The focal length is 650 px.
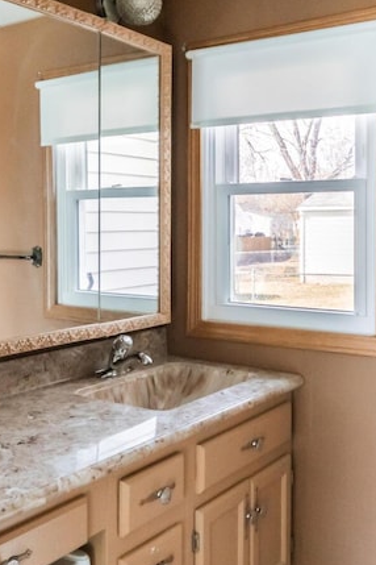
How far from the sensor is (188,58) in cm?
249

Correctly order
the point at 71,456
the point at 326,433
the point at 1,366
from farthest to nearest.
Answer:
1. the point at 326,433
2. the point at 1,366
3. the point at 71,456

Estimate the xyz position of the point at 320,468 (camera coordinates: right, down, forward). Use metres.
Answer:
(0.46, 0.65, 2.29)

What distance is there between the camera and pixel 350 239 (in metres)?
2.23

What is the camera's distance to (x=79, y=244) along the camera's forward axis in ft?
7.09

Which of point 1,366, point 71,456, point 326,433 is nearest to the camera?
point 71,456

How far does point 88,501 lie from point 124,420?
338 mm

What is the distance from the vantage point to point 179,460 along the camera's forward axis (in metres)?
1.70

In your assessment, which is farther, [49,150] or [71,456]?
[49,150]

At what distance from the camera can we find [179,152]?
2552 millimetres

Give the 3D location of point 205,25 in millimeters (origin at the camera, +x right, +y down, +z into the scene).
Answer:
(65, -963, 2460)

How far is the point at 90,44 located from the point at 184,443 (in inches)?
52.5

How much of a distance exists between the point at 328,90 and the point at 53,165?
939 mm

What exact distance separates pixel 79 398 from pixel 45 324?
0.26 meters

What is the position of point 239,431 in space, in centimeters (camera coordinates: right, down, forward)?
(16, 45, 196)

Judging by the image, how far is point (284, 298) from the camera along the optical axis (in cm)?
238

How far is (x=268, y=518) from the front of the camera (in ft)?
7.08

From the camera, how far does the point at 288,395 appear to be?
229 centimetres

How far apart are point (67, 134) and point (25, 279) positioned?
50 cm

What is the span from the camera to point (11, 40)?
6.16ft

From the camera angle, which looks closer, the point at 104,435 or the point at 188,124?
the point at 104,435

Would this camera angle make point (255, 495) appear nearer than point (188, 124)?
Yes

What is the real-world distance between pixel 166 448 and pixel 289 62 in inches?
54.6
